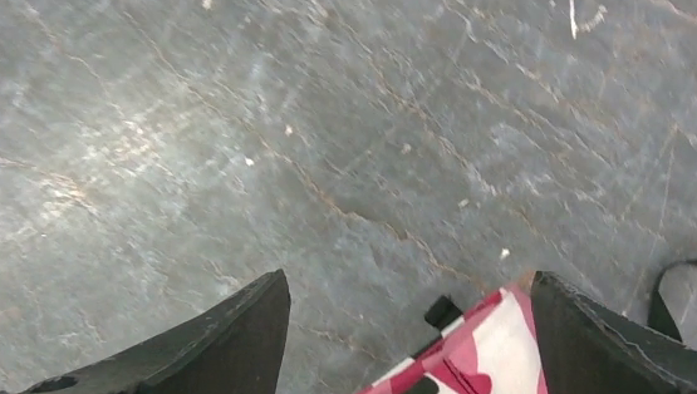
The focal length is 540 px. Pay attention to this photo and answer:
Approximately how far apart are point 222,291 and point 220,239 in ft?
0.082

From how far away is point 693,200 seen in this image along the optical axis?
0.274m

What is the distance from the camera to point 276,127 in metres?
0.271

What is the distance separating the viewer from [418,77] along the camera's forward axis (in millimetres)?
275

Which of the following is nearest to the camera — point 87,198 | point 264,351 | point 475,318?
point 264,351

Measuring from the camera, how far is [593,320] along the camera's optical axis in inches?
3.87

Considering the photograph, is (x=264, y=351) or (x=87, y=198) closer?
(x=264, y=351)

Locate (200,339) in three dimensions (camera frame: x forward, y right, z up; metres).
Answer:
(0.098, -0.026, -0.025)

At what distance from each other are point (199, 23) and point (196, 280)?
0.123 m

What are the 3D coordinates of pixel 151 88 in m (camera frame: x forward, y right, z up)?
(0.271, -0.092, 0.051)

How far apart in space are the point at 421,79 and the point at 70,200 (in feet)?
0.573

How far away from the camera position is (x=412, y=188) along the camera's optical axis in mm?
270

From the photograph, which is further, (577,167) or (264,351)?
(577,167)

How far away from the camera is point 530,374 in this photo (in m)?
0.216

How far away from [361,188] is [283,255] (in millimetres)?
49

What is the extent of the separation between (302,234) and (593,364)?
0.186 metres

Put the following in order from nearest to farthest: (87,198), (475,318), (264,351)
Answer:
(264,351), (475,318), (87,198)

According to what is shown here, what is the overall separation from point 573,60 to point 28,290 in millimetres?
287

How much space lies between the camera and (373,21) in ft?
0.909

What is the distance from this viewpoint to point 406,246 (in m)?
0.267

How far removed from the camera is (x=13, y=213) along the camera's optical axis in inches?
10.38

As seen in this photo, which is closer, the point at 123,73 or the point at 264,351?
the point at 264,351

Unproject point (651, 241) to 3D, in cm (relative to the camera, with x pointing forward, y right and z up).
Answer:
(27.1, 16.1, -2.4)
